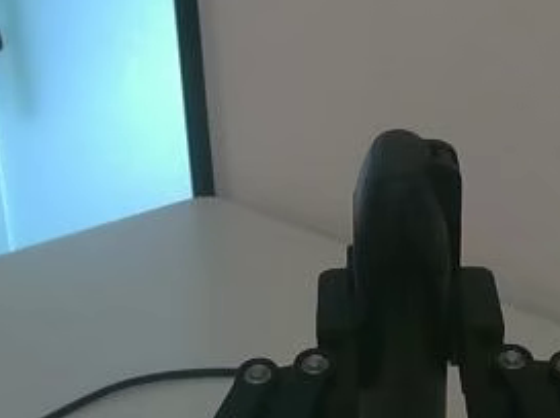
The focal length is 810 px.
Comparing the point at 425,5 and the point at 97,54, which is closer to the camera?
the point at 425,5

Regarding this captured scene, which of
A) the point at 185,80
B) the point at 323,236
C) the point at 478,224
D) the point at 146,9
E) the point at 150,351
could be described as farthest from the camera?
the point at 146,9

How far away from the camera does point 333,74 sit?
69.3cm

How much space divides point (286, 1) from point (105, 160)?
0.479 metres

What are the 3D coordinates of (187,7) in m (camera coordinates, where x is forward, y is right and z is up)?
(0.817, -0.093, 0.206)

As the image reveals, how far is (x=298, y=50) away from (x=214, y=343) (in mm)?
286

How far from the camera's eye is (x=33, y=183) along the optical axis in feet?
4.414

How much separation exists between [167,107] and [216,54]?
0.150 m

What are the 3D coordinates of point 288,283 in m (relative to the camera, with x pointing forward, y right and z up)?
(0.642, 0.008, -0.057)

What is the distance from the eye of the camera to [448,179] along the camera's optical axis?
0.159 metres

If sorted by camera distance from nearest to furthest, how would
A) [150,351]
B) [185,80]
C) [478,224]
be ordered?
[150,351], [478,224], [185,80]

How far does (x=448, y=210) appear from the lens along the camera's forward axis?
15.9 cm

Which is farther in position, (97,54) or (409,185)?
(97,54)

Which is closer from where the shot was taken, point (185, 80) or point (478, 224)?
point (478, 224)

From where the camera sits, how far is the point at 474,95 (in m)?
0.581

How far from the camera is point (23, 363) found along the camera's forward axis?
56.2cm

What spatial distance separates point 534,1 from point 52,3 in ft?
2.646

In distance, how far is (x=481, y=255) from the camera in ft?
2.018

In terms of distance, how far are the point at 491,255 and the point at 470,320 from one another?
0.466m

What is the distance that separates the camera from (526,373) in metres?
0.149

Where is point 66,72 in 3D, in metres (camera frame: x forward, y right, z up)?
(1.155, -0.297, 0.193)

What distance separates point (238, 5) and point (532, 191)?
1.162 ft

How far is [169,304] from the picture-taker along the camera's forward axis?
62.2 centimetres
